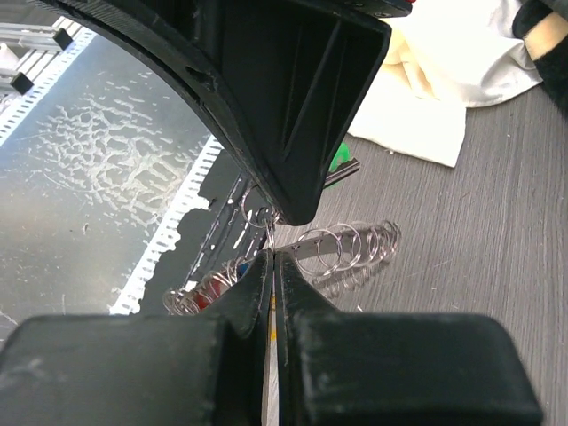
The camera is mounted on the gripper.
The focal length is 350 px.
Length of the straight line joining point <180, 279> and point <268, 193> (m)? Just the number. 0.274
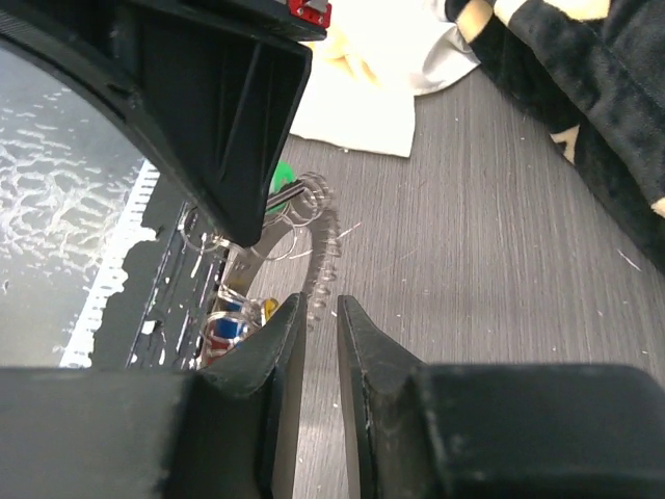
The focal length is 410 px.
Length of the straight line joining point <74, 100> and point <482, 67> (m)? Just the number. 0.521
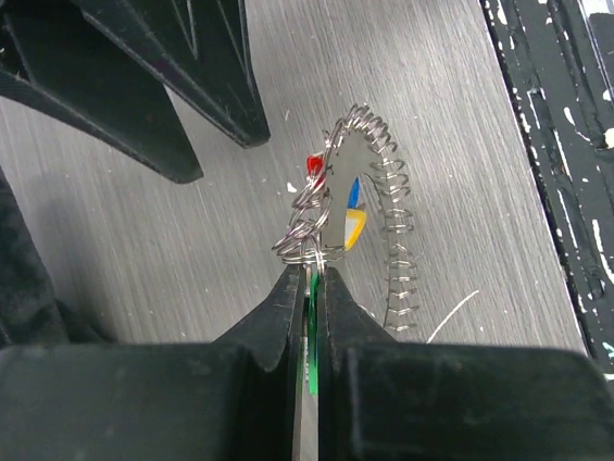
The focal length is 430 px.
Length of the straight line joining point <45, 311> and point <249, 328> (m)? Just the number. 0.347
